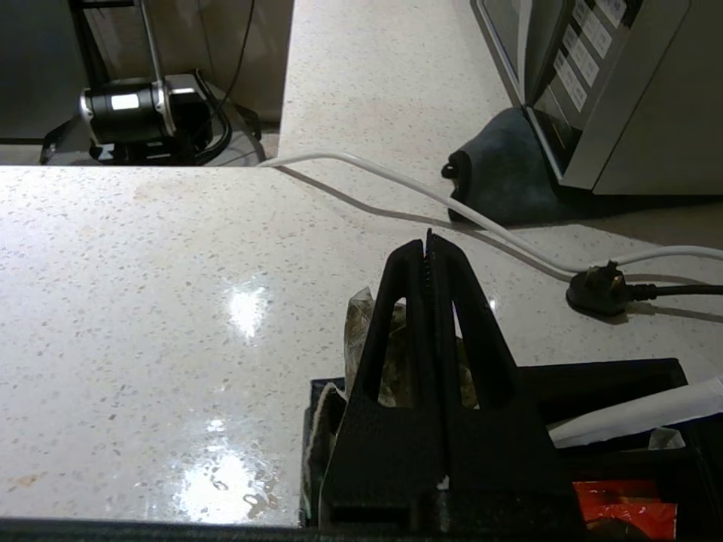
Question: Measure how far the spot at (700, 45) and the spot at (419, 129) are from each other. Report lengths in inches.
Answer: 9.3 in

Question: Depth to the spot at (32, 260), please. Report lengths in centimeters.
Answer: 34.7 cm

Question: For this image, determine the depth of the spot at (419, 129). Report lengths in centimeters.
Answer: 45.5 cm

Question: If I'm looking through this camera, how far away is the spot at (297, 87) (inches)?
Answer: 19.5 in

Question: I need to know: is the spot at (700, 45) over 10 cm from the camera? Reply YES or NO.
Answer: YES

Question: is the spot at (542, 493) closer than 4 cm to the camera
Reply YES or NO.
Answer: NO

